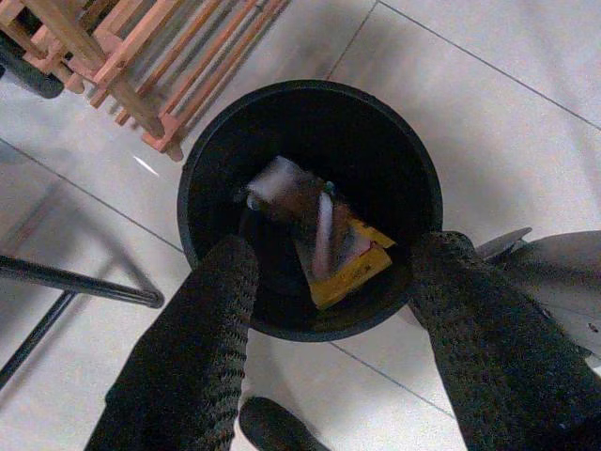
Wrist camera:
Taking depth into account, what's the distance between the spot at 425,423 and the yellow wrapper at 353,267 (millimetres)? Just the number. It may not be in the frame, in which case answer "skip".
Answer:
305
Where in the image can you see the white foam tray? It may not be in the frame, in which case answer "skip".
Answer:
skip
